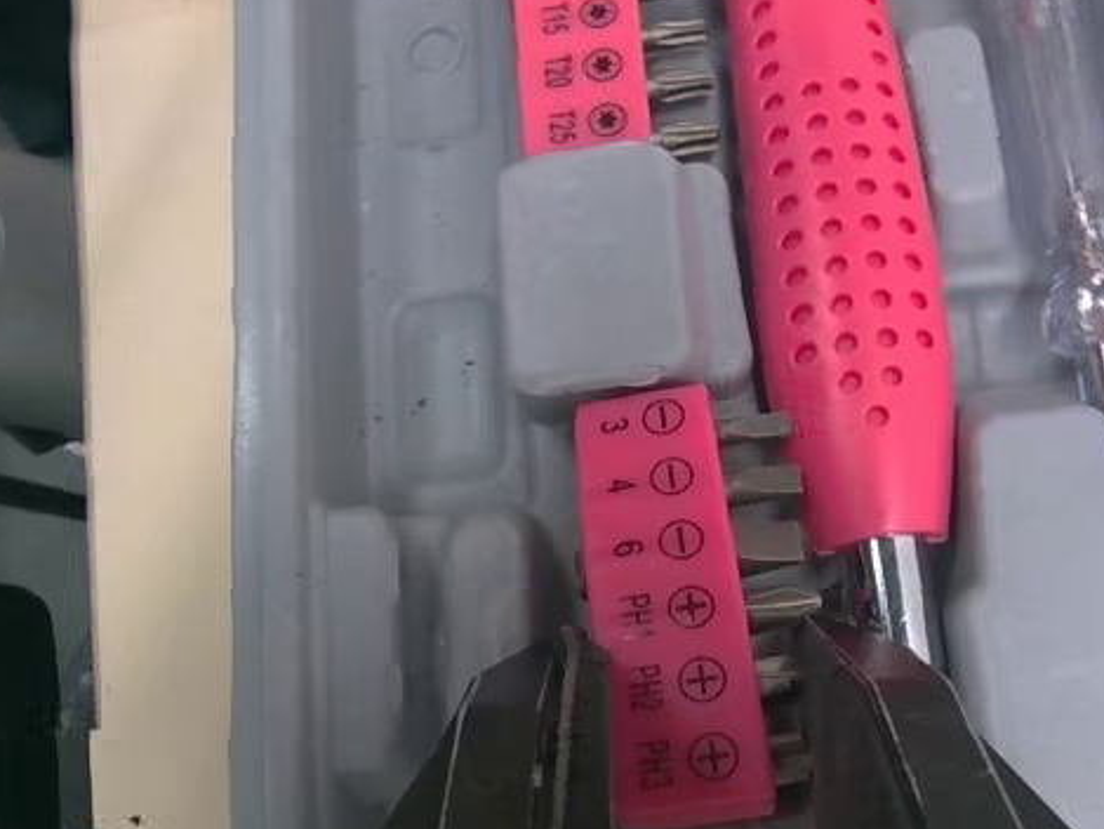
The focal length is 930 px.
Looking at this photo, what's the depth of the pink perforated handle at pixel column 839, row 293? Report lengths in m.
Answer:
About 0.103 metres.
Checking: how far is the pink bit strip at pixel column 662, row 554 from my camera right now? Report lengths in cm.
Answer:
The pink bit strip at pixel column 662, row 554 sits about 9.7 centimetres away.
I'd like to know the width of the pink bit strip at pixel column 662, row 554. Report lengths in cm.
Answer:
Roughly 1.6 centimetres.
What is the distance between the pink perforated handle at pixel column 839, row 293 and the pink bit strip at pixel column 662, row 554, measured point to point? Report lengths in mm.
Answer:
That's roughly 36 millimetres.
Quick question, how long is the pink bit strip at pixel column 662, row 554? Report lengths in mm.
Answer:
47 millimetres, roughly.
